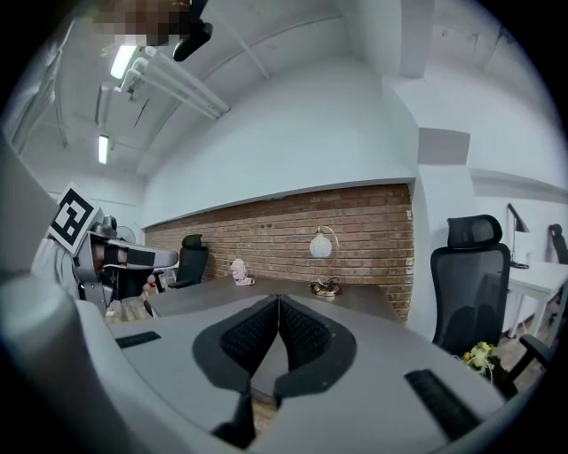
Q: For this image, determine the depth of the spot at pixel (320, 204). Answer in millimeters. No need to be exact.
A: ~953 mm.
Q: Where along the depth axis is the spot at pixel (401, 233), counting from the camera, in millimeters? No need to be exact.
A: ~709 mm.
Q: Give the 3D distance separating the spot at pixel (312, 318) and the spot at pixel (320, 204). Answer in millimeters. No need to be exact.
A: ~948 mm.
Q: depth of the spot at pixel (198, 131)
Answer in millimeters. No need to be exact.
A: ~1634 mm.
Q: What's the distance from my viewpoint to the spot at pixel (250, 197), in millimeters? No need to be exact.
A: ~1057 mm.
